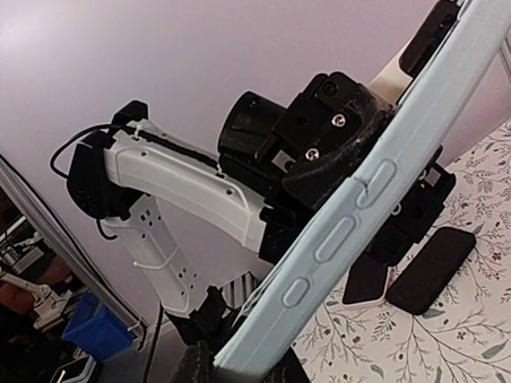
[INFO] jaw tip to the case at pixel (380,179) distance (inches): 2.3
